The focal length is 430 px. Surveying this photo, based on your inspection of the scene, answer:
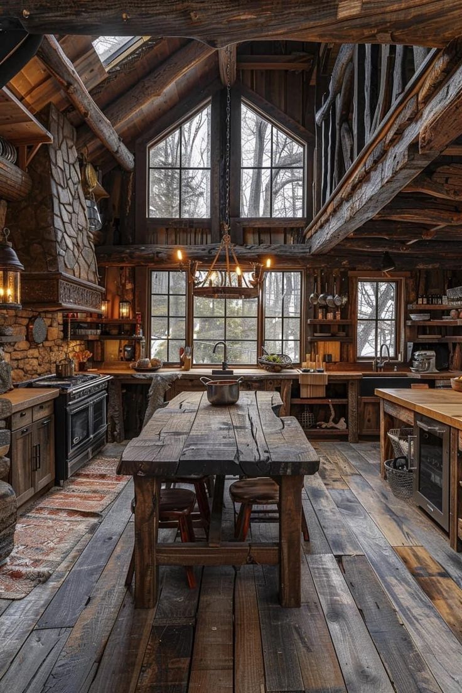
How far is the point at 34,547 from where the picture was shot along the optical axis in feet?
10.0

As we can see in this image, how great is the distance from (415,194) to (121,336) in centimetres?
432

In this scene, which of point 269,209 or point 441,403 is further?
point 269,209

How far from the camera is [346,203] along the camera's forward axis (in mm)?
4371

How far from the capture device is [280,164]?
6773 millimetres

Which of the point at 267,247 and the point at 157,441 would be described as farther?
the point at 267,247

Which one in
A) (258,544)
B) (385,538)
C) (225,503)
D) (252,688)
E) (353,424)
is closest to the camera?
(252,688)

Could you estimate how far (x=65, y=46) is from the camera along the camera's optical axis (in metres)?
4.29

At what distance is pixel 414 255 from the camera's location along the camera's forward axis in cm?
640

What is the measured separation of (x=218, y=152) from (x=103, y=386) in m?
3.98

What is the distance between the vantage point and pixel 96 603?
2.38 metres

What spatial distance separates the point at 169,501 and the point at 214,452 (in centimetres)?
60

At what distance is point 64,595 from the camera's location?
2.47 meters

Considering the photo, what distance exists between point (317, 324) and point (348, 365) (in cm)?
78

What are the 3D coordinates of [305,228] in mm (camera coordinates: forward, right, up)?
(6586, 1137, 1800)

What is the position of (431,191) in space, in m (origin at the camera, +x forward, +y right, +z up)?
(3.55, 1.65, 1.28)

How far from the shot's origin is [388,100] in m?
3.20

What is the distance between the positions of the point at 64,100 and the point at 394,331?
215 inches

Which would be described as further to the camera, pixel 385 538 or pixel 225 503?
pixel 225 503

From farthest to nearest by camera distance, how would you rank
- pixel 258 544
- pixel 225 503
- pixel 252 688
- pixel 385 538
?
1. pixel 225 503
2. pixel 385 538
3. pixel 258 544
4. pixel 252 688

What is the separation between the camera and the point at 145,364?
20.1ft

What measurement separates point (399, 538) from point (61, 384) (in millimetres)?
3525

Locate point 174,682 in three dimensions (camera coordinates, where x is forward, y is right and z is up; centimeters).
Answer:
(183, -24, -142)
